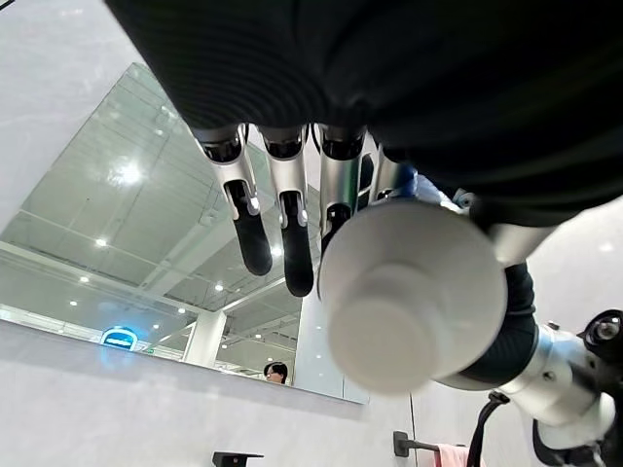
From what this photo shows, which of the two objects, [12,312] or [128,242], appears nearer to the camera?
[12,312]

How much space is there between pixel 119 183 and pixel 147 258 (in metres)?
0.144

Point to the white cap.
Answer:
[415, 293]

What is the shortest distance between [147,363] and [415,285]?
52.3 cm

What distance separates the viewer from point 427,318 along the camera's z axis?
3.46 inches

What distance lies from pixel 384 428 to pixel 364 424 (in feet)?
0.271

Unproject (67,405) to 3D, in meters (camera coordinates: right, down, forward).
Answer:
(-0.335, 0.205, 0.405)

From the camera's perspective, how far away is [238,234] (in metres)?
0.150

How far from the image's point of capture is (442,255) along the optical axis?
0.309ft

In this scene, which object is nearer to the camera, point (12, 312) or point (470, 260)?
point (470, 260)

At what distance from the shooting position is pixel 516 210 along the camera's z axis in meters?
0.087

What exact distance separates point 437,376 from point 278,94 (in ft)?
0.306

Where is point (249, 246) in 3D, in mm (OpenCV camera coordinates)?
(-34, -3, 150)

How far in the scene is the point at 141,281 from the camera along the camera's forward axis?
1.698 ft

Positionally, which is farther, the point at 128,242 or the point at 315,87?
the point at 128,242

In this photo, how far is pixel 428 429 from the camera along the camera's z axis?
91.2 cm

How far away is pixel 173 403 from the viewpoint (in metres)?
0.491

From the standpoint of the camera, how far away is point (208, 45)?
0.183 ft
